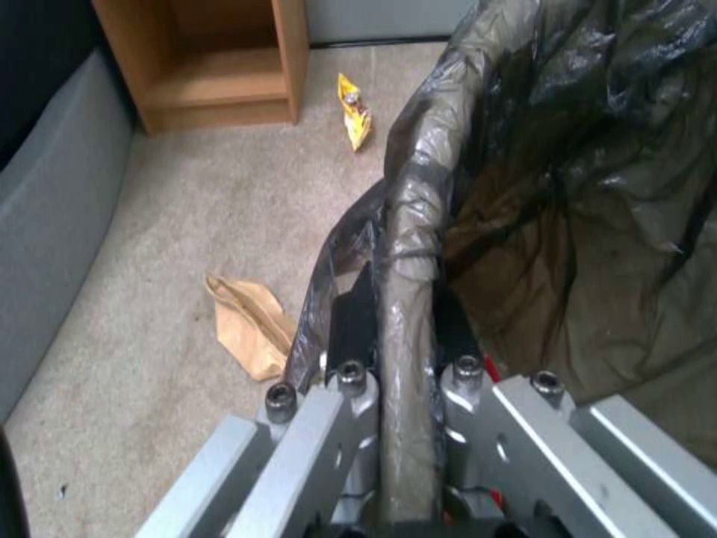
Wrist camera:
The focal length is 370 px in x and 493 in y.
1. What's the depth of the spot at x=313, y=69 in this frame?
1.055 m.
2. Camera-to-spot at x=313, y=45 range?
1.119 m.
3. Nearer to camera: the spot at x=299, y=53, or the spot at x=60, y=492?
The spot at x=60, y=492.
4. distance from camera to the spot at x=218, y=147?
0.906 m.
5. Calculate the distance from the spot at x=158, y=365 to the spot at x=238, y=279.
0.177 m.
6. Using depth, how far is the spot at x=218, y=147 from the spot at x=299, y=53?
0.282 m.
